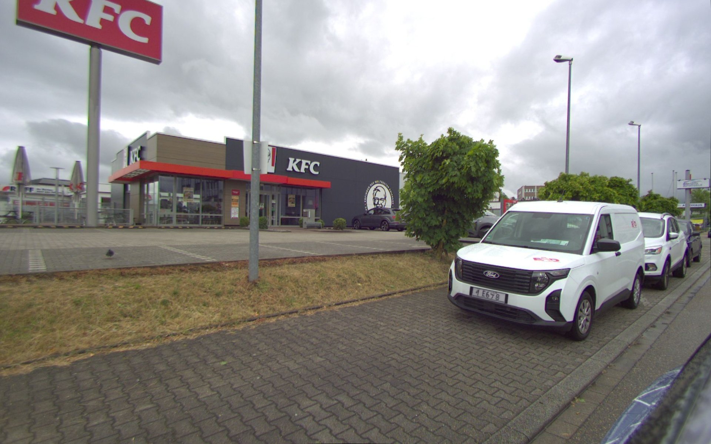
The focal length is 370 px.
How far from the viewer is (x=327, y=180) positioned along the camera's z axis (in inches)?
1153

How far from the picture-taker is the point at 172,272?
213 inches

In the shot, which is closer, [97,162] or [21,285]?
[21,285]

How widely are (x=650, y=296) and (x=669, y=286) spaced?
1.45 meters

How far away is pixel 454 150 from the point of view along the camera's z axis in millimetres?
7989

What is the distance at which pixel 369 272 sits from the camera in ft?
23.9

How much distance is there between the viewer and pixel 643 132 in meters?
24.0

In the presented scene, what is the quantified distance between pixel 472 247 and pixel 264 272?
10.9 feet

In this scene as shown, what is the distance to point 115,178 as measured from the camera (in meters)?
25.3

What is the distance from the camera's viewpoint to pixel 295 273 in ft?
20.9

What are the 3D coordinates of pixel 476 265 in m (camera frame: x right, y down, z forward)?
(1.70, 0.63, 4.99)

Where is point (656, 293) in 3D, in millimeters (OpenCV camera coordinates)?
(6203, 1488, 7466)

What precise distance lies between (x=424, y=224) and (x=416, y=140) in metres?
2.29

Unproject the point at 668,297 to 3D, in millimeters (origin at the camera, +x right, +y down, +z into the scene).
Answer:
(6119, 1475, 7089)

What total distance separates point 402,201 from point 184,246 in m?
5.58

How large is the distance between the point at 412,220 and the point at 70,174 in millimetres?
26147

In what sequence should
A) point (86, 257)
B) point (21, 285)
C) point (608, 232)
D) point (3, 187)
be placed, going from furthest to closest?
point (3, 187) → point (86, 257) → point (608, 232) → point (21, 285)

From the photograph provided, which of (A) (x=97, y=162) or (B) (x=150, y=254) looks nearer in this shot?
(B) (x=150, y=254)

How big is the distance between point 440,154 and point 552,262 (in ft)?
13.2

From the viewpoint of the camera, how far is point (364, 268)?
7.39 metres

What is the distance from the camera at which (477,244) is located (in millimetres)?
5646

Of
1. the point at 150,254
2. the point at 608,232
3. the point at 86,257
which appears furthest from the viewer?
the point at 150,254

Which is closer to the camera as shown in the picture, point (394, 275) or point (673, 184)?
point (394, 275)
